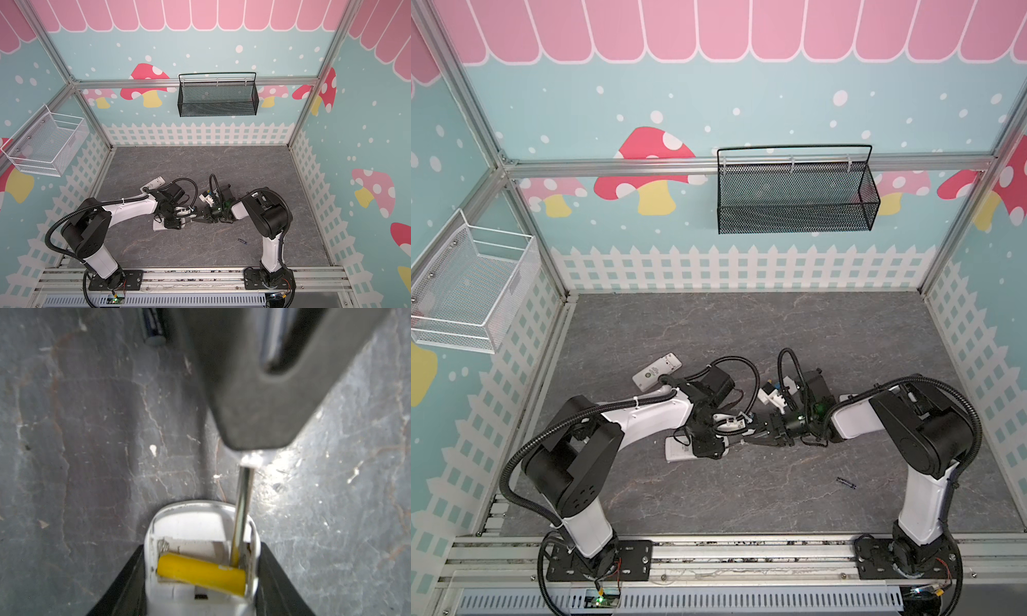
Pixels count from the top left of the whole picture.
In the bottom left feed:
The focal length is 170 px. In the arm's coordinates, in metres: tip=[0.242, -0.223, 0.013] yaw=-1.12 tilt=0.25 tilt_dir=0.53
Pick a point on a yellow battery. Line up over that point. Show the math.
Yellow battery: pixel (201, 572)
Where the gripper would land: (199, 556)
Error right in the image ≈ 0.001 m
Error up in the image ≈ 0.003 m
Image right, in the arm's axes = (cos(yaw), sin(yaw)) = (cos(-1.12), sin(-1.12)) = (0.436, -0.900)
Image up, in the arm's axes = (-sin(yaw), cos(yaw)) = (0.900, 0.436)
Move = error right · image right + error up · image up = 0.001 · (0.436, -0.900) + 0.003 · (0.900, 0.436) = (0.003, 0.000) m
New position = tip + move = (0.242, -0.223) + (0.003, 0.000) = (0.245, -0.223) m
Length of the move = √(0.003² + 0.000²) = 0.003 m
Already lined up (within 0.02 m)? 0.003 < 0.02, so yes
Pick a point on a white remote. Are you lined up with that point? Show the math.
White remote: pixel (191, 524)
Where the gripper would land: (199, 556)
Error right in the image ≈ -0.003 m
Error up in the image ≈ 0.025 m
Image right, in the arm's axes = (cos(yaw), sin(yaw)) = (cos(-1.12), sin(-1.12)) = (0.436, -0.900)
Image up, in the arm's axes = (-sin(yaw), cos(yaw)) = (0.900, 0.436)
Move = error right · image right + error up · image up = -0.003 · (0.436, -0.900) + 0.025 · (0.900, 0.436) = (0.021, 0.014) m
New position = tip + move = (0.242, -0.223) + (0.021, 0.014) = (0.263, -0.209) m
Length of the move = √(0.021² + 0.014²) = 0.025 m
Lined up (within 0.02 m)? 0.025 ≥ 0.02, so no
